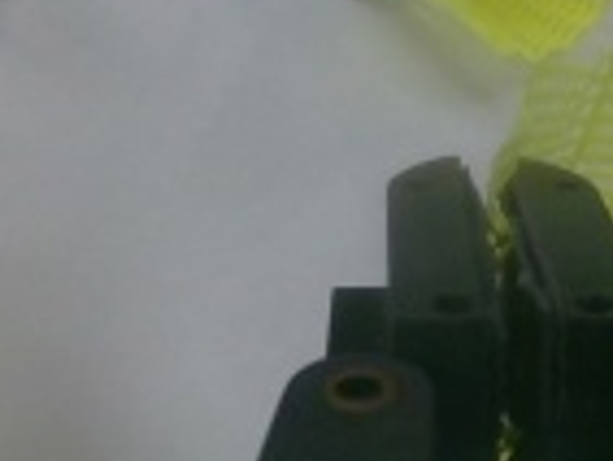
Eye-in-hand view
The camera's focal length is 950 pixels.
The spot at pixel (36,176) — depth?
=> 23.7 centimeters
Given the spot at pixel (167,93) and the spot at pixel (467,358), return the one closer to the camera.
=> the spot at pixel (467,358)
What's the camera's distance to the spot at pixel (302,263)?
=> 20.0 centimeters
Based on this photo, what's the distance between the spot at pixel (167,93) and the spot at pixel (128,371)?
=> 8.3 centimeters
Judging by depth only, is the spot at pixel (128,371) nearer to the viewer than the spot at pixel (23,184)? Reply YES or NO.
=> YES
Camera-to-spot at pixel (119,441) range?
=> 18.3 centimeters
